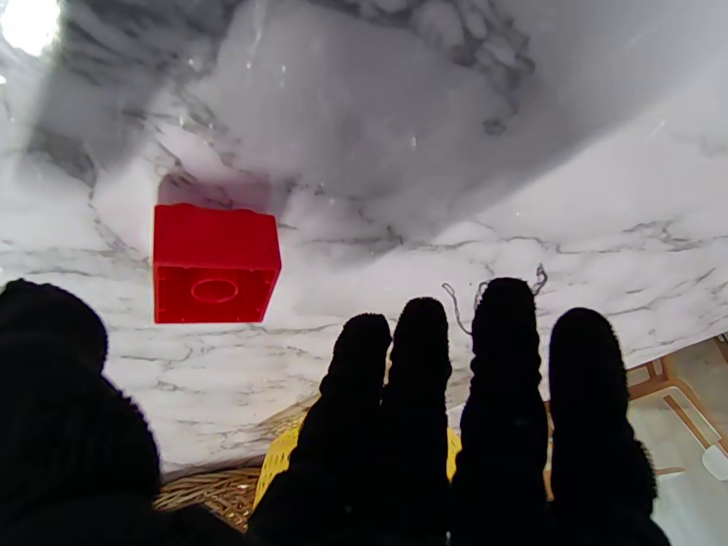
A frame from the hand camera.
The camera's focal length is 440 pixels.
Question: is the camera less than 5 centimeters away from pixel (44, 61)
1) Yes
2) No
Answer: 2)

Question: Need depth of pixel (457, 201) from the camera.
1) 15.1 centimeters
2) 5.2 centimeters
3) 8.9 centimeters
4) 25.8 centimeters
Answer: 1)

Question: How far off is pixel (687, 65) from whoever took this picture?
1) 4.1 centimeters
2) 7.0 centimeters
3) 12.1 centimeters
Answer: 3)

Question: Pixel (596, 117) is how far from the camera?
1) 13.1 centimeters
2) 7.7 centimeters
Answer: 1)

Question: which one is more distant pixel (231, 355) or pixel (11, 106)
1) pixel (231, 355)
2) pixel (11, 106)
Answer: 1)

